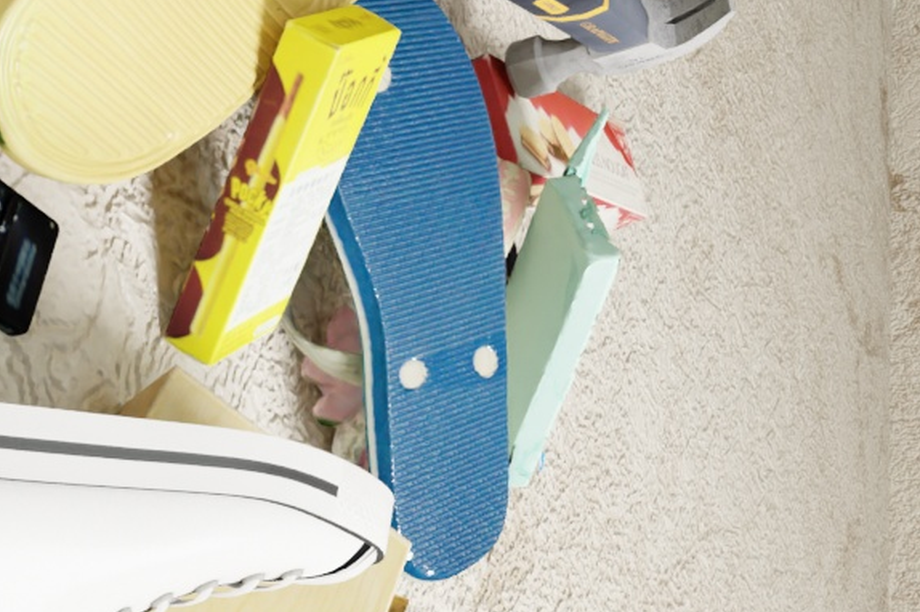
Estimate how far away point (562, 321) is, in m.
0.794
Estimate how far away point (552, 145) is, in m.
0.945
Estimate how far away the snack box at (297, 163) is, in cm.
59.9
